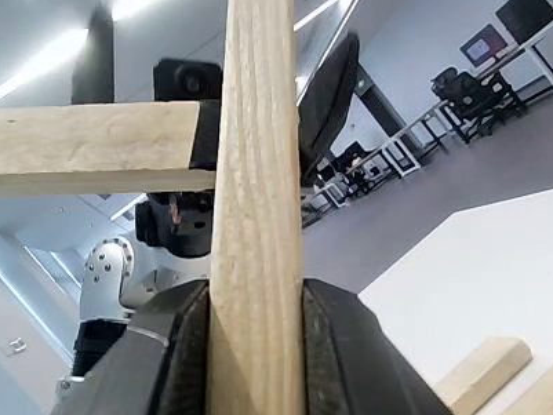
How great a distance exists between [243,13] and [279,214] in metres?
0.069

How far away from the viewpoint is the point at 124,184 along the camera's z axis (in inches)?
5.07

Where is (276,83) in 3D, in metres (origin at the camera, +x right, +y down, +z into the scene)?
(0.000, -0.034, 0.123)

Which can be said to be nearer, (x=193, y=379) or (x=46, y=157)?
(x=193, y=379)

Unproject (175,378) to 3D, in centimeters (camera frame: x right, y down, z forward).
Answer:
(-1.6, 2.7, 6.2)

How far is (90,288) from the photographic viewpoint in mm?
316

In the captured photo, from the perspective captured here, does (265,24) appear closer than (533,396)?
Yes

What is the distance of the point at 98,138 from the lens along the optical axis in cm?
13.1

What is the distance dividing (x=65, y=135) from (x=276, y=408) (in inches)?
4.12

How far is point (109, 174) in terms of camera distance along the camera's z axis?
0.126 metres

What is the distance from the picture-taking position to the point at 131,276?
29.4cm

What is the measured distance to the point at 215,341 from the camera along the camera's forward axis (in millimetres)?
82

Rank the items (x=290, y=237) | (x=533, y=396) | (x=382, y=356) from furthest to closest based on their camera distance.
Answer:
(x=533, y=396) → (x=290, y=237) → (x=382, y=356)

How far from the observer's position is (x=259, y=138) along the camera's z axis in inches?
4.50

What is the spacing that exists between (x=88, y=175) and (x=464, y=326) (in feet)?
1.375

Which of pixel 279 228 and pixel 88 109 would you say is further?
pixel 88 109

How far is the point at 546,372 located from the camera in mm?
278

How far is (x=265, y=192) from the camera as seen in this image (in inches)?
4.13

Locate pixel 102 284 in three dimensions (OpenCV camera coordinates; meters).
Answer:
(-0.132, 0.059, 0.309)

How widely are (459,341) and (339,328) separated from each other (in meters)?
0.395

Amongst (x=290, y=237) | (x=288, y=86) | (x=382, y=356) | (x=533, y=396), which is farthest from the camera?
(x=533, y=396)

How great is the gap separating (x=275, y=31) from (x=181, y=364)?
4.08 inches
